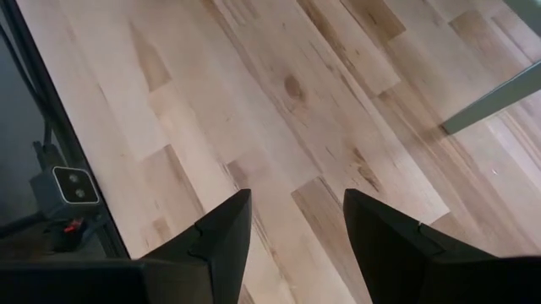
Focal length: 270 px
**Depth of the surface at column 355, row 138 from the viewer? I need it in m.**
0.301 metres

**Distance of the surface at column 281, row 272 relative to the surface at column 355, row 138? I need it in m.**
0.162 metres

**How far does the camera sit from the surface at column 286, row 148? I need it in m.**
0.304 metres

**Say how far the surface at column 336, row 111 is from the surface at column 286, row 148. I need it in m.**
0.069 metres

